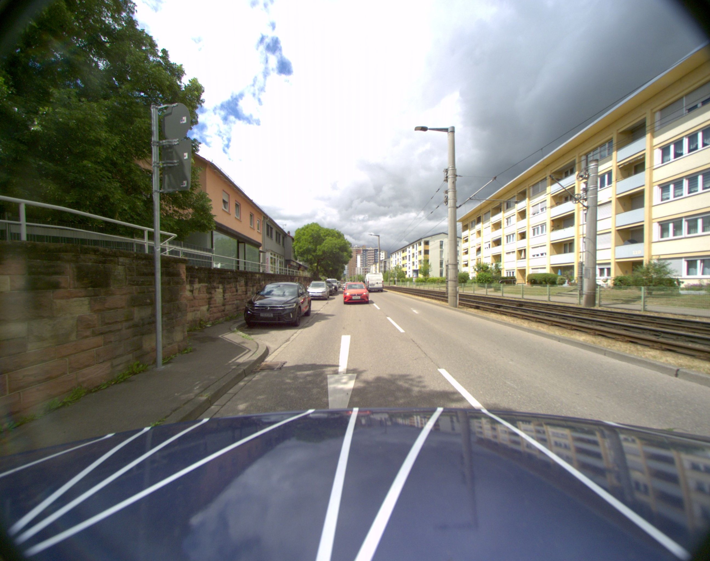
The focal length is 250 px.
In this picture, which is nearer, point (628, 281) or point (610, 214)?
point (628, 281)

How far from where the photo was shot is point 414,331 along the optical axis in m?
8.14

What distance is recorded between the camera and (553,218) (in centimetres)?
2784

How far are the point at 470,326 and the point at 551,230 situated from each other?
2762 cm

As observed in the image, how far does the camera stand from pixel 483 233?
45613mm

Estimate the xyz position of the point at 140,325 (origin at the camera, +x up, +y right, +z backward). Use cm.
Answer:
(-65, -340, -392)

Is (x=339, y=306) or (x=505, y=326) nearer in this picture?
(x=505, y=326)

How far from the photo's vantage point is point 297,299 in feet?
30.1

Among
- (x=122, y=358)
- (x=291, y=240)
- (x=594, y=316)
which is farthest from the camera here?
(x=291, y=240)

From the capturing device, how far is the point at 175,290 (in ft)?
15.3

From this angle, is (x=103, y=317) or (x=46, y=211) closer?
(x=103, y=317)

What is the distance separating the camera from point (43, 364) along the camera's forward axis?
8.83 ft

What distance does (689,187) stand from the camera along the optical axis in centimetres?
1619

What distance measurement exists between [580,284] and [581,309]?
1446 mm

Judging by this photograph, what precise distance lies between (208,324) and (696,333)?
47.9 ft

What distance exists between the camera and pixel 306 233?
31.9 meters

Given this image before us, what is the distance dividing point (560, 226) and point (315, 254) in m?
27.9

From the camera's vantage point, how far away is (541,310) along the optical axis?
1324cm

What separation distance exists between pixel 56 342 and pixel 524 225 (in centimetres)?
4064

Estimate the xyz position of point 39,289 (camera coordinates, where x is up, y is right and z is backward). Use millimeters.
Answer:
(-66, -3369, -2654)

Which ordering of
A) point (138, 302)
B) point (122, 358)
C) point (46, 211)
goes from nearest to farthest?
point (122, 358)
point (138, 302)
point (46, 211)

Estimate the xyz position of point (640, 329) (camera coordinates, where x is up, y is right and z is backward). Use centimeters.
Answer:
(-158, 970, -851)

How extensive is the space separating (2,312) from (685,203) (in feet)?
94.2
